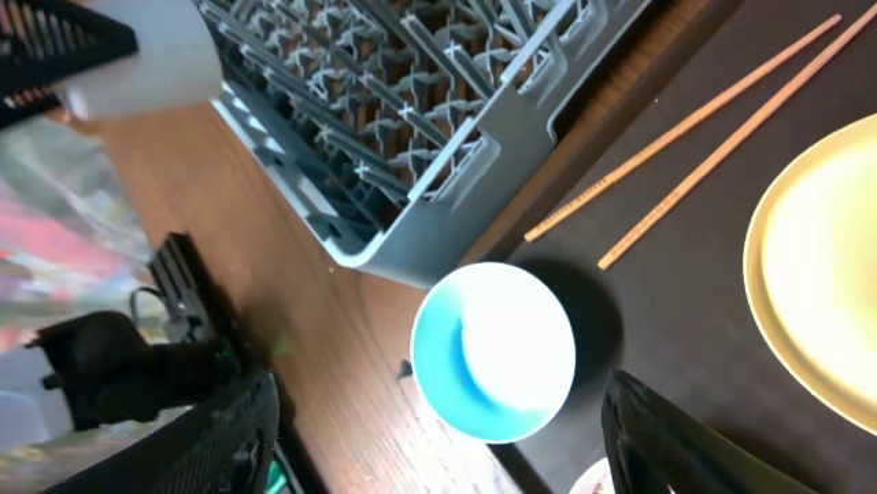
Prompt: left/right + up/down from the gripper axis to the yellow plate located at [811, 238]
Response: right by 22.4 centimetres; down by 3.4 centimetres

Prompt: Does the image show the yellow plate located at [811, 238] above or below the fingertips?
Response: above

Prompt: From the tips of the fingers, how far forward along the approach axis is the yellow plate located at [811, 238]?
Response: 17.1 centimetres

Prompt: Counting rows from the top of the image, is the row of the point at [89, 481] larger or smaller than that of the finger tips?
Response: larger

